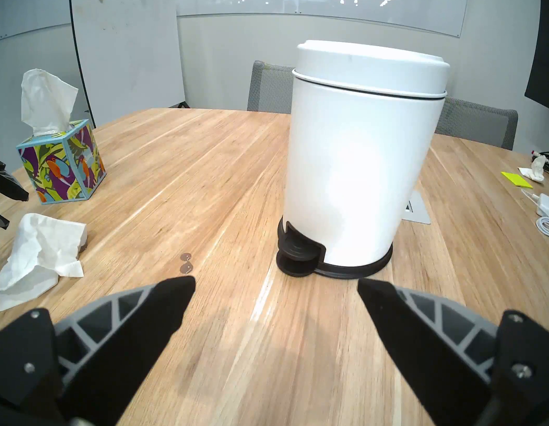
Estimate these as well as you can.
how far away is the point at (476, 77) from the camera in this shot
About 196.8 cm from the camera.

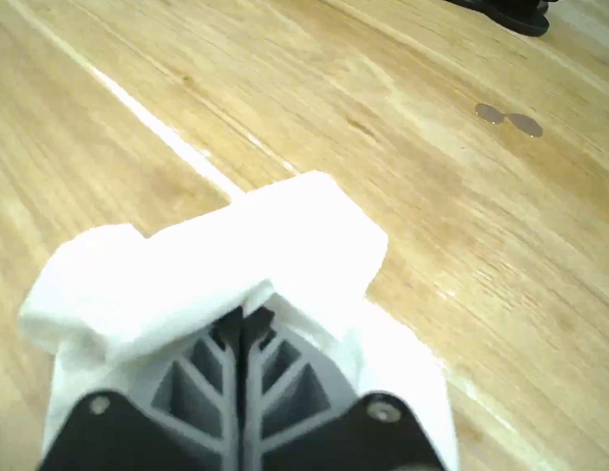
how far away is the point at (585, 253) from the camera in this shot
About 16.9 cm from the camera.

